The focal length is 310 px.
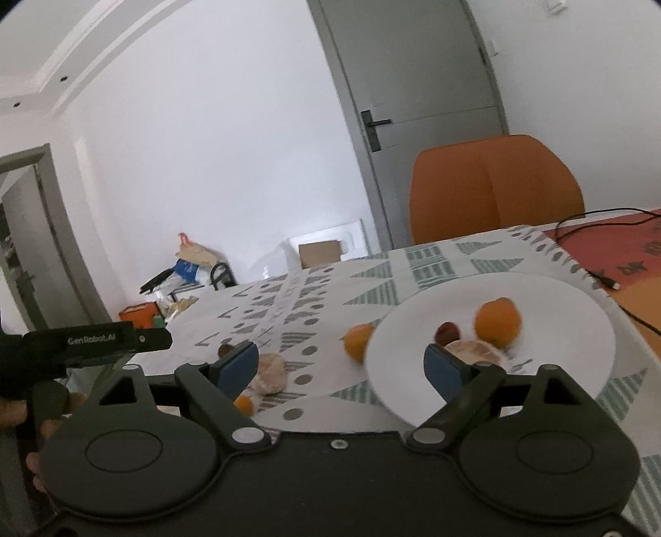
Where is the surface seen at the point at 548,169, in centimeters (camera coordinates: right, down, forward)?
(54.5, -27.2, 63.9)

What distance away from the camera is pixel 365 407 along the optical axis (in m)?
0.241

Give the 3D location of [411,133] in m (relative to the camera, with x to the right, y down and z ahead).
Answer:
(0.390, -0.771, 1.548)

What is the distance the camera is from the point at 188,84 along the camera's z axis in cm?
156.7

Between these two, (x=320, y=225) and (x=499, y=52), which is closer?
(x=499, y=52)

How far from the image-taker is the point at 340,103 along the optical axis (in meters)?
1.536

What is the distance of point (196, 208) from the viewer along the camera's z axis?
1905mm

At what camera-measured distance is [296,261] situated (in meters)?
1.846

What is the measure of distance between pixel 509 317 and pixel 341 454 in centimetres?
23.0

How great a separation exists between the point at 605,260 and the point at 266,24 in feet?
6.543

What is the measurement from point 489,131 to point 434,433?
1.835 meters

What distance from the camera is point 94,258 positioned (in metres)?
2.100

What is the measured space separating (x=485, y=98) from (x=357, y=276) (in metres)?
1.554

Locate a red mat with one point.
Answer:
[612, 247]

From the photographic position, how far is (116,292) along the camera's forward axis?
228.2 centimetres

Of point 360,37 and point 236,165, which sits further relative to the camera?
point 236,165

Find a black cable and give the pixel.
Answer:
(605, 279)

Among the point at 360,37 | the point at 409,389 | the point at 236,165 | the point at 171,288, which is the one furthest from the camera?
the point at 171,288

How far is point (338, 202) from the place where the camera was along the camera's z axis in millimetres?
1771
